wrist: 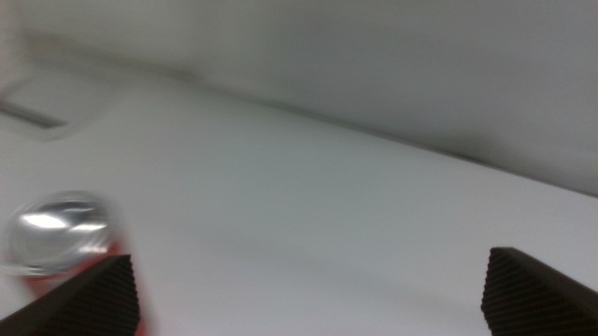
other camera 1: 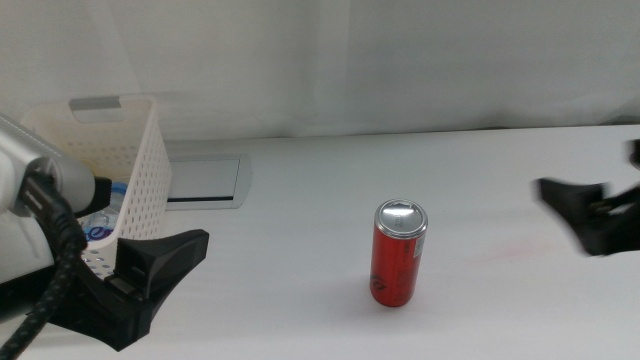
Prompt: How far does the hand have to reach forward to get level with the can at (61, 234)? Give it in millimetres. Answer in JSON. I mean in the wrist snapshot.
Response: {"answer_mm": 101}

